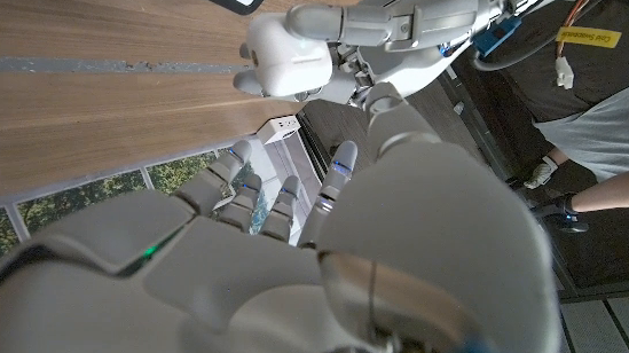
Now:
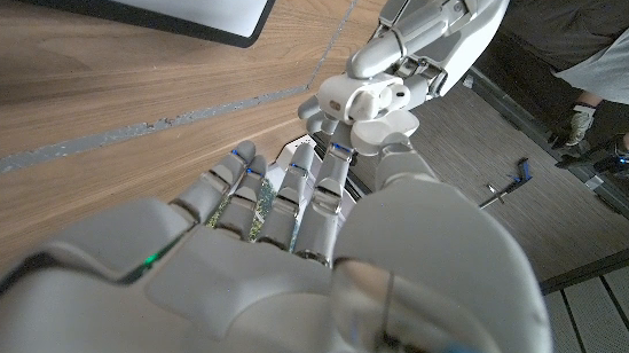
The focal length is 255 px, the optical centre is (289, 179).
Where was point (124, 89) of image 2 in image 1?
[106, 22]
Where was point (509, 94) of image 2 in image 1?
[490, 130]
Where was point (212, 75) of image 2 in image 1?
[203, 32]
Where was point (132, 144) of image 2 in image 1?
[107, 79]
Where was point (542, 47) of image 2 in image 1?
[529, 96]
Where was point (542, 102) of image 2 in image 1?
[516, 146]
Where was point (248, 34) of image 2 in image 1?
[247, 3]
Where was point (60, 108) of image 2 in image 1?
[34, 23]
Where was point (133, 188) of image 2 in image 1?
[102, 122]
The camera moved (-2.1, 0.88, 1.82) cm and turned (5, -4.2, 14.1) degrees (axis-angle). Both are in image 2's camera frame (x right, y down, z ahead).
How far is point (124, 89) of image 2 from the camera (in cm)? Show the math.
In image 1: (106, 22)
Lens distortion: small, but non-square pixels can throw off triangulation
Depth ≈ 24.7 cm
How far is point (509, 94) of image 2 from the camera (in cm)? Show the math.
In image 1: (490, 130)
Lens distortion: small
Without the rotation = (490, 130) rotated by (-5, 4.2, -14.1) degrees = (501, 99)
Parallax in x = 501 - 509 = -8 px, too small to triangulate
Depth ≈ 140.3 cm
